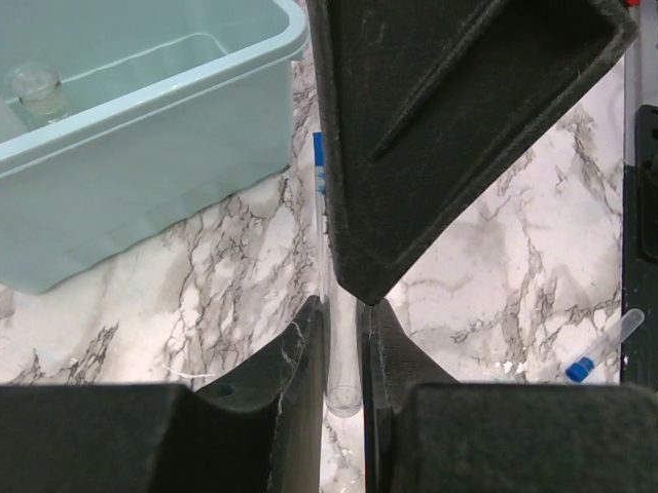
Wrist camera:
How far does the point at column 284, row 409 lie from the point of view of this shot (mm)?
Around 63 mm.
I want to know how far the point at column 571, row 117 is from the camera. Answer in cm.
Around 45.2 cm.
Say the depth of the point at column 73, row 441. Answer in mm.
Around 33 mm.
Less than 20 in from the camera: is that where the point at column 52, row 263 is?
Yes.
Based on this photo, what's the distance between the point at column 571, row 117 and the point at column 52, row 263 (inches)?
Around 19.5 in.
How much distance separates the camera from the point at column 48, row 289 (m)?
Around 0.368 m.
